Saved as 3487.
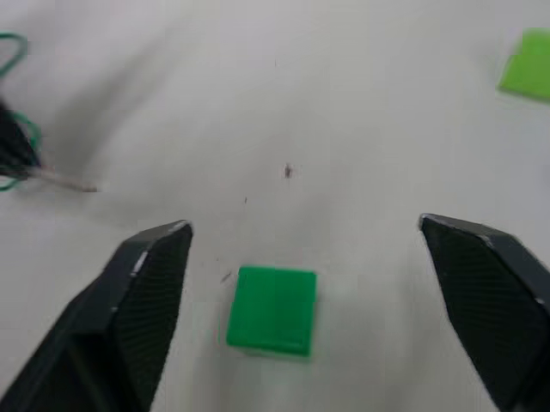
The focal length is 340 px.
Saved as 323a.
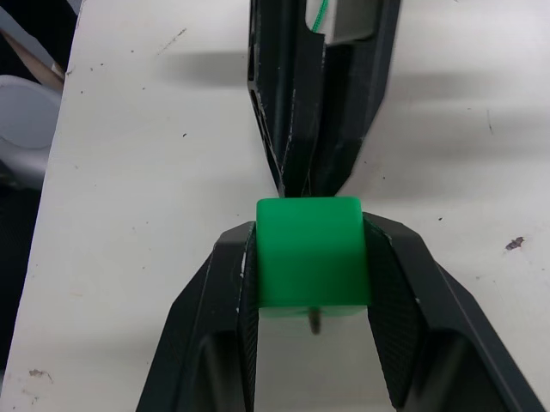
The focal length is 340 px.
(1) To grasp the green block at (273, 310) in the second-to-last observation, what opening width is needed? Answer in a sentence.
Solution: The breadth of the green block at (273, 310) in the second-to-last observation is about 0.029 metres.
